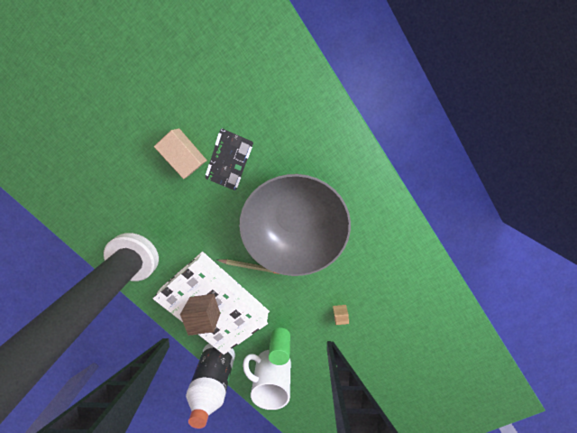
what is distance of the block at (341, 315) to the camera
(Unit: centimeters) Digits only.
51.8
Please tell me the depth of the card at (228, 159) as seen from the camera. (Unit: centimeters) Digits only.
44.4
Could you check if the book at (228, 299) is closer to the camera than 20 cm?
Nope
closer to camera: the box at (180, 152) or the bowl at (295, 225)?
box
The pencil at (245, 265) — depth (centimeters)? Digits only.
50.6
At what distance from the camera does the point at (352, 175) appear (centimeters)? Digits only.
44.8
